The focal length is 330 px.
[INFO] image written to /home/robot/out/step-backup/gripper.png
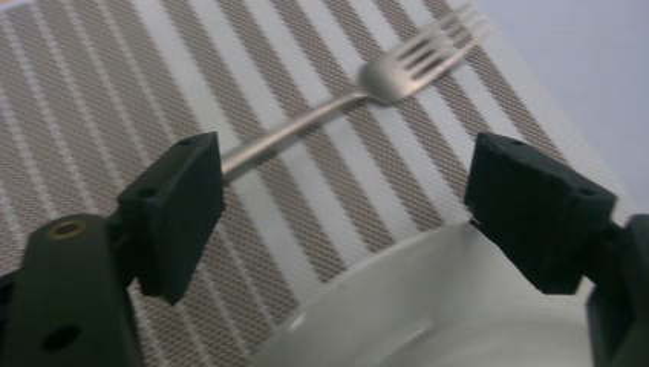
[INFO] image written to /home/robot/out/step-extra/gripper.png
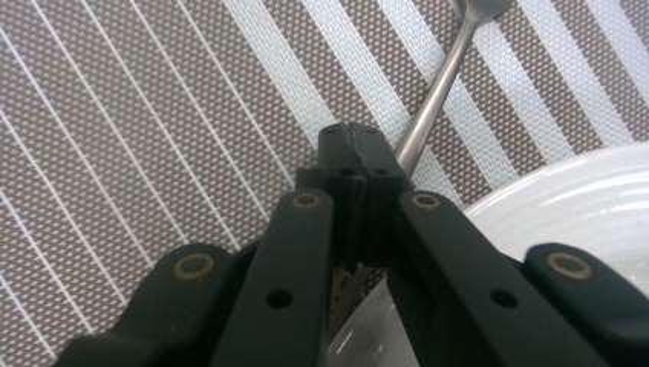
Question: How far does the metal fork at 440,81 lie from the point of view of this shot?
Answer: roughly 11.6 centimetres

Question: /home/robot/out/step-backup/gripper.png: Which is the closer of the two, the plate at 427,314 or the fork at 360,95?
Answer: the plate

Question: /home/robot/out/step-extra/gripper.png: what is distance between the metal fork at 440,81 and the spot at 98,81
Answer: roughly 11.4 centimetres

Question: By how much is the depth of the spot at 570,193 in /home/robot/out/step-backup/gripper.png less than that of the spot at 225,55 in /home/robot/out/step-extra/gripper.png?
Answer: 3.9 centimetres

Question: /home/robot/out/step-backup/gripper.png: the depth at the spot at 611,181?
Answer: roughly 15.3 centimetres

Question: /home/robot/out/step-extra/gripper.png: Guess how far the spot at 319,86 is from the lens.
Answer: roughly 11.3 centimetres

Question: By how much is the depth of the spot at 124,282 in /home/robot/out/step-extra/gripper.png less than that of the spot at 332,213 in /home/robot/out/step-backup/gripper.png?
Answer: 3.6 centimetres

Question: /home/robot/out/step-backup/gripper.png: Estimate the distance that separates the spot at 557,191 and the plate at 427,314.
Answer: roughly 5.3 centimetres

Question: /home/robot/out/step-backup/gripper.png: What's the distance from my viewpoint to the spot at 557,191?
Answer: roughly 7.4 centimetres

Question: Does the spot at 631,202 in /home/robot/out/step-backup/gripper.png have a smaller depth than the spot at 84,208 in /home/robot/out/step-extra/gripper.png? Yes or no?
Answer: no

